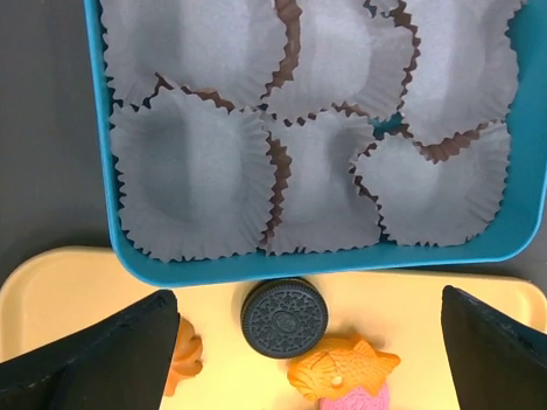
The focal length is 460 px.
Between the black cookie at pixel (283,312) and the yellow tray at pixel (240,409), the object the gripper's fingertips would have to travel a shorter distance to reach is the black cookie.
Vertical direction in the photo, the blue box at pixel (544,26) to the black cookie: down.
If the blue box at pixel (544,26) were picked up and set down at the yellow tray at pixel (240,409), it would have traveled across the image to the left.
